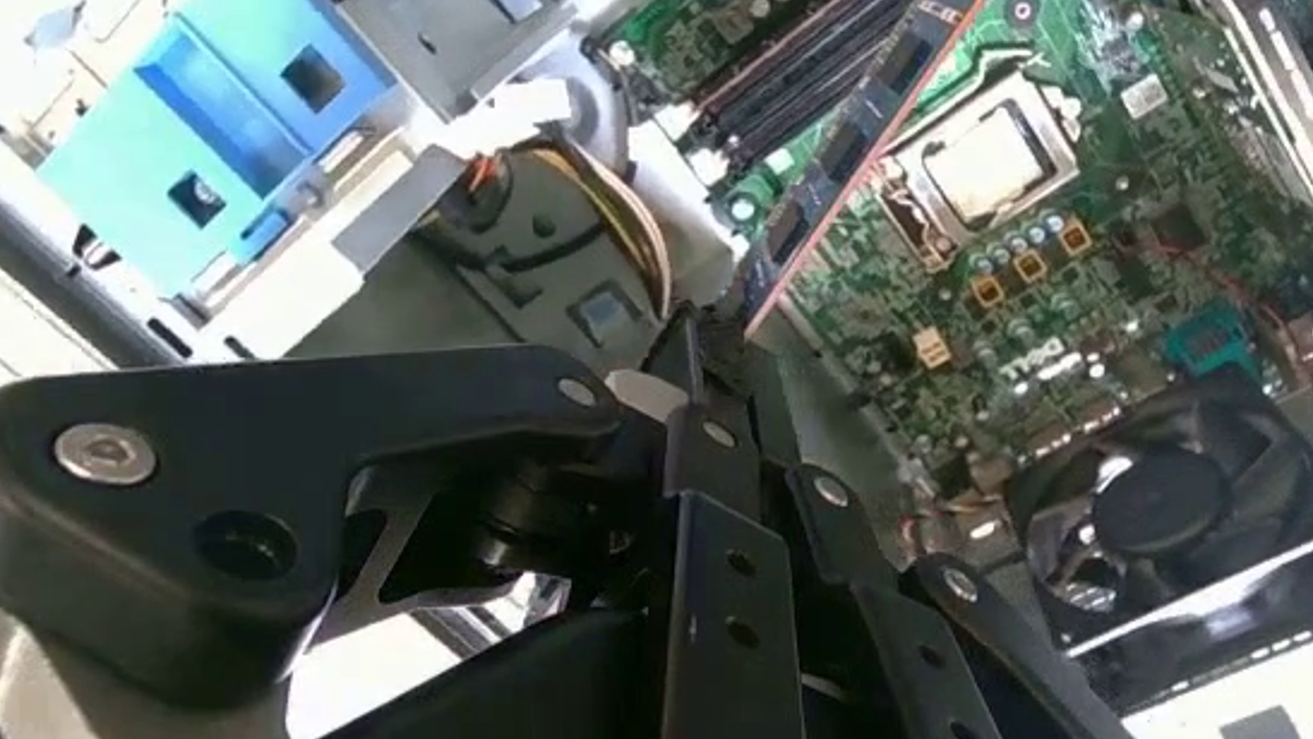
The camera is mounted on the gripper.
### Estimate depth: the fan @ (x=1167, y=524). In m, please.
0.297 m.

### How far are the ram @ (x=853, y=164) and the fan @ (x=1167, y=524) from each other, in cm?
Somewhere around 19.7 cm.

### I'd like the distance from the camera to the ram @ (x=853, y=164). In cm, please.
That's 16.4 cm.

